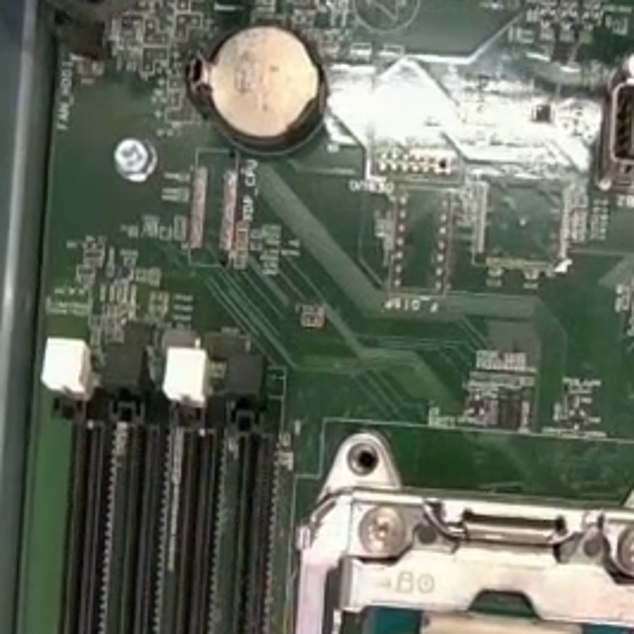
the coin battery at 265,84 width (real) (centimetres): 2.2
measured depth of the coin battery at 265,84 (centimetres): 16.8
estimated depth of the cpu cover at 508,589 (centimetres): 16.7
